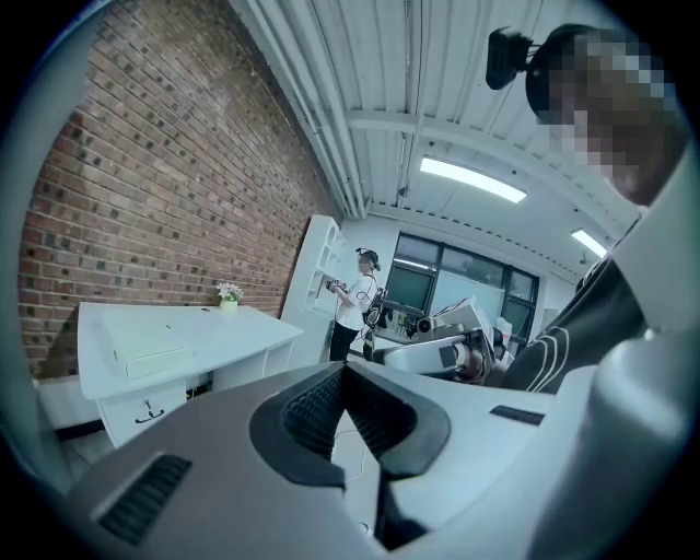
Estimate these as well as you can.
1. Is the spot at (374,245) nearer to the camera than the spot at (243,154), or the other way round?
The spot at (243,154) and the spot at (374,245) differ in depth, and the closer of them is the spot at (243,154).
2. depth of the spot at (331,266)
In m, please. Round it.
Relative to the camera, the spot at (331,266) sits at a depth of 2.4 m.
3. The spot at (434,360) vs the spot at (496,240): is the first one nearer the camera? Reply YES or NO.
YES
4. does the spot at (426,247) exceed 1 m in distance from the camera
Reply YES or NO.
YES
